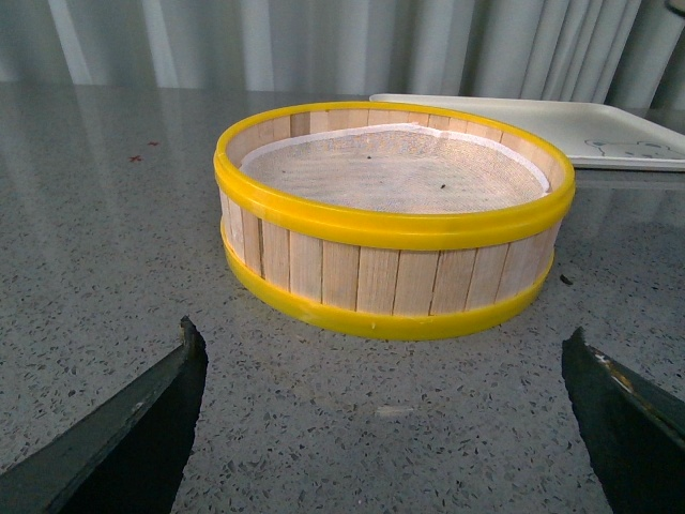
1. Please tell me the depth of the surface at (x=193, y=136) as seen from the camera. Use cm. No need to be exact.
48 centimetres
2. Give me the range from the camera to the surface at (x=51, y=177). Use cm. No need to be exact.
36 centimetres
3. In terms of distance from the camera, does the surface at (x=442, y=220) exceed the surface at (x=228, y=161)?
No
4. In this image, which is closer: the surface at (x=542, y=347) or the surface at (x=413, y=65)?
The surface at (x=542, y=347)
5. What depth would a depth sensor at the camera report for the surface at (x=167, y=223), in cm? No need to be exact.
30 centimetres
